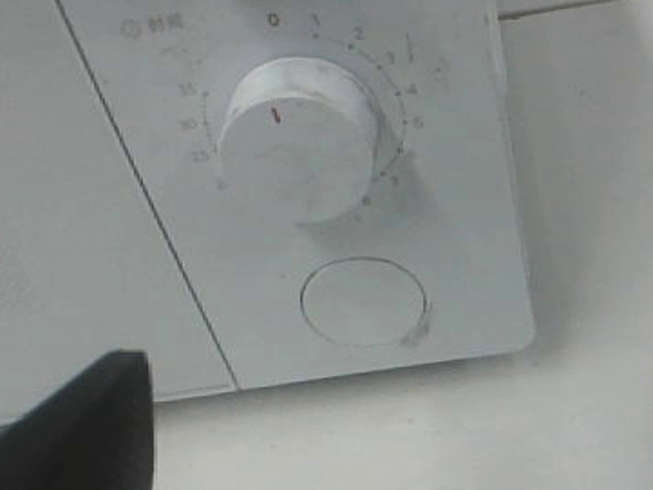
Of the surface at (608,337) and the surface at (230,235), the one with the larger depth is the surface at (608,337).
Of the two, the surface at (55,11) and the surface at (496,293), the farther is the surface at (496,293).
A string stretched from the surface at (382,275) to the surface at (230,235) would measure 4.3 cm.
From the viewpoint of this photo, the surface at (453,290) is 25.4 cm away.
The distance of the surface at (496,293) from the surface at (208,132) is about 9.2 cm.
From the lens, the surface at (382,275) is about 25.2 cm away.
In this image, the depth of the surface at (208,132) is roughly 22.5 cm.
